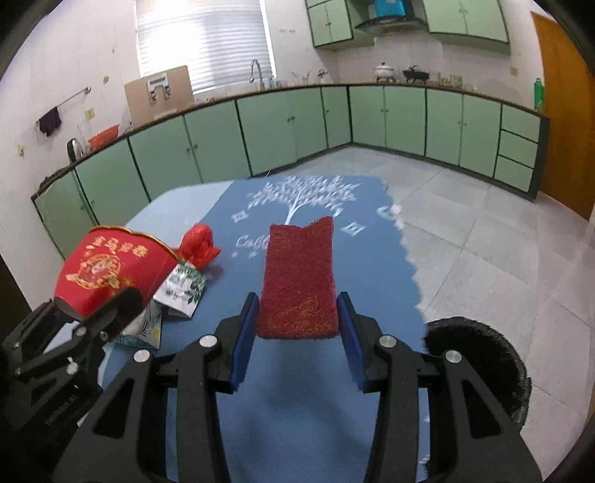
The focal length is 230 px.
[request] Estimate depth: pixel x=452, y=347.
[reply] 0.366 m
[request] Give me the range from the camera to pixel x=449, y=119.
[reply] 1.427 m
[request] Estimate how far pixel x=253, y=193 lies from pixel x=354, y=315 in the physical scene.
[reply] 0.386 m
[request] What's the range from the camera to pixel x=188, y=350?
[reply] 0.069 m
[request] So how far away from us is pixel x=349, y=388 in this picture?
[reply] 0.145 m
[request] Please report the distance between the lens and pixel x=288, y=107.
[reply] 1.764 m
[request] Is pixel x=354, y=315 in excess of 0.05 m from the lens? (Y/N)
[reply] Y
